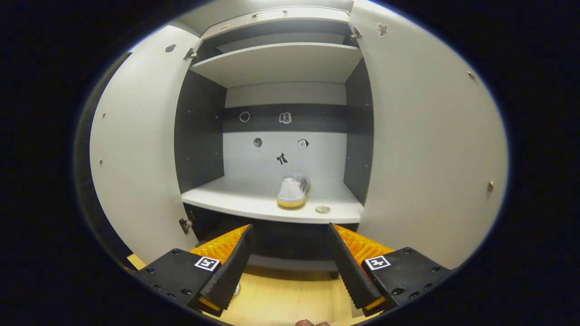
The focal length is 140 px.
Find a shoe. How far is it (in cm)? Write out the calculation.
Pixel: (295, 187)
Endpoints: (280, 187), (305, 194)
Size in pixels = sqrt((305 - 280)**2 + (194 - 187)**2) = 26 px
Real size ~ 5.6 cm
Distance from the camera = focal length * real size / size in pixels = 140 * 5.6 / 26 = 30.2 cm
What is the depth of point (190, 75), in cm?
26.9
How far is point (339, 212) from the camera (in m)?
0.26
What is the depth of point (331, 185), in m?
0.46
